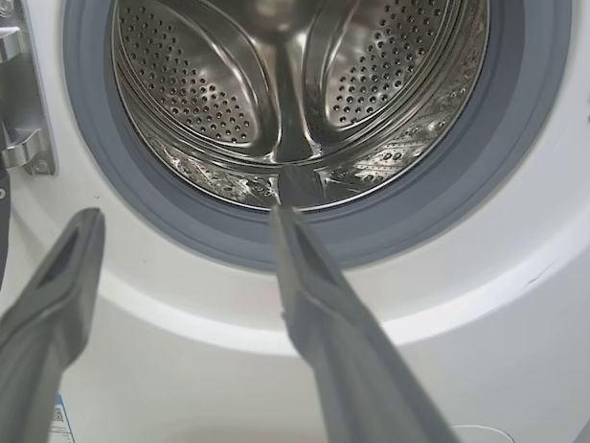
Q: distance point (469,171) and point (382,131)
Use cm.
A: 40.2
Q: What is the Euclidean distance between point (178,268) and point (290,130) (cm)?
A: 40.9
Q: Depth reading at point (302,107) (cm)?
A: 75.7
